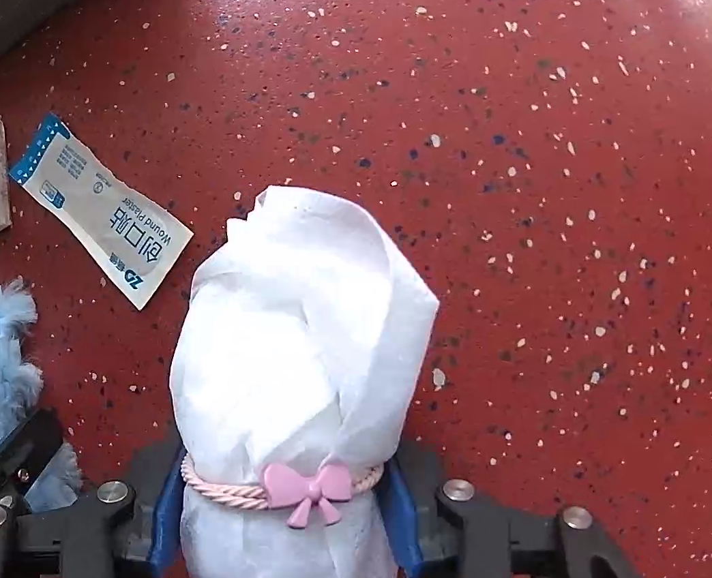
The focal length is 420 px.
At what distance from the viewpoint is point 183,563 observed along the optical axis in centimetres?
13.3

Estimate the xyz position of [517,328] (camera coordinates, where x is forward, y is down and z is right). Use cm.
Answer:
(12.6, 1.2, 5.1)

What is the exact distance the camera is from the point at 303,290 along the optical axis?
0.294 feet

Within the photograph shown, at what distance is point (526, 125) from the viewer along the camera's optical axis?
0.12 m

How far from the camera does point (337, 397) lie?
83 millimetres

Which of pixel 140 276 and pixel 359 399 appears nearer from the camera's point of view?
pixel 359 399

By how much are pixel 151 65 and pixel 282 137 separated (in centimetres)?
6.2

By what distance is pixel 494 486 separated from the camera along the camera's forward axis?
12.8 cm

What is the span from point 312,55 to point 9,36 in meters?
0.15

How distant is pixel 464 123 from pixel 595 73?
0.199 ft

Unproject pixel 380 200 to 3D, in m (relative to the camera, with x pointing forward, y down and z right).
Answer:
(0.126, -0.027, 0.008)

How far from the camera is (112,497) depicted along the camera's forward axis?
0.07 metres

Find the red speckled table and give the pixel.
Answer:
(499,80)

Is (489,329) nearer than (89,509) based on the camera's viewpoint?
No

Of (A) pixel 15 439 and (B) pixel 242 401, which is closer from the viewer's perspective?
(B) pixel 242 401

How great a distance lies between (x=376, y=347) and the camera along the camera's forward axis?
83 mm

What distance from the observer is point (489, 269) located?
125mm

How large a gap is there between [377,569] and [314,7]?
0.17 metres
